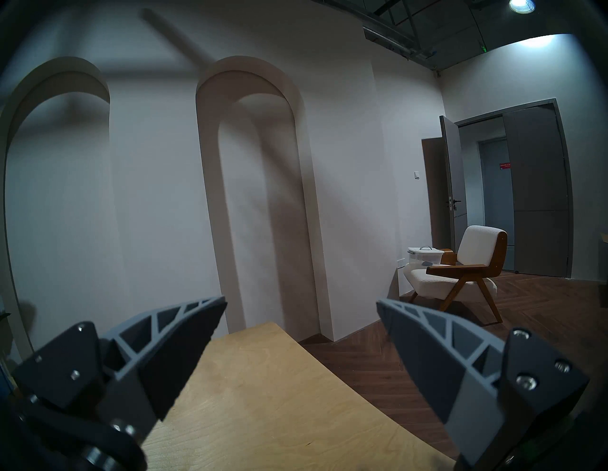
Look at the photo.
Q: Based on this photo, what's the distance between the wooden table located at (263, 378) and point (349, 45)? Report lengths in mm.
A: 2609 millimetres
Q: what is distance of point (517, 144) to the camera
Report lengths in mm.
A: 2325 millimetres
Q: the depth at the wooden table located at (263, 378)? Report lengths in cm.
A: 42.9 centimetres
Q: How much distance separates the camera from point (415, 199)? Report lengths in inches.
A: 105.9 inches
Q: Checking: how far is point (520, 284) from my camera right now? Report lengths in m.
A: 2.260 metres
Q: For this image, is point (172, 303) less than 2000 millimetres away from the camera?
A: yep
